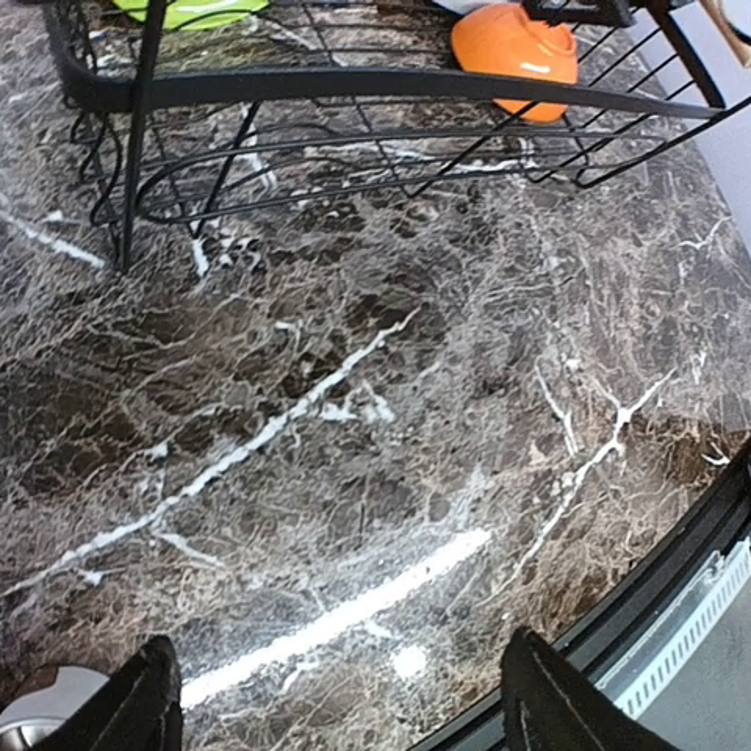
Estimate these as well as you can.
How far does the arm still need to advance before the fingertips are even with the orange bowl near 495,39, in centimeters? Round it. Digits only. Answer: 35
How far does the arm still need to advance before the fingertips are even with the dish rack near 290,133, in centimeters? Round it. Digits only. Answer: 29
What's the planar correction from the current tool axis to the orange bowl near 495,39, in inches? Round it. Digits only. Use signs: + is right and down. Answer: (5, -7)
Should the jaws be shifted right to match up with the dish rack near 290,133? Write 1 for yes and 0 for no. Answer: 0
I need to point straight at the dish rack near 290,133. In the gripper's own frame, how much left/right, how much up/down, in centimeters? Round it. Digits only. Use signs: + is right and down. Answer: (-3, -10)
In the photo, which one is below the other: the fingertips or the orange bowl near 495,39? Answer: the fingertips
